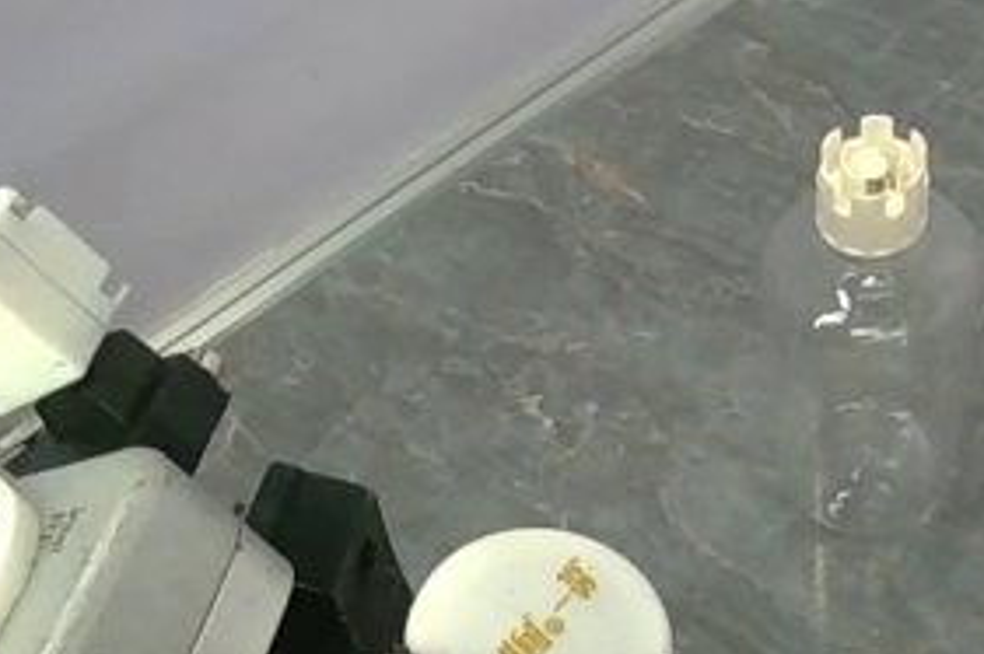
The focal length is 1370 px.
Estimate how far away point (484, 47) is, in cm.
70.4
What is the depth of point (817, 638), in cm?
52.1
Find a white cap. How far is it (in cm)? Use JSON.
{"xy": [537, 631], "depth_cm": 14.2}
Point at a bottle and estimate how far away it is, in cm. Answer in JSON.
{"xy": [877, 274], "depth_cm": 41.1}
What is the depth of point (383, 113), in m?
0.694
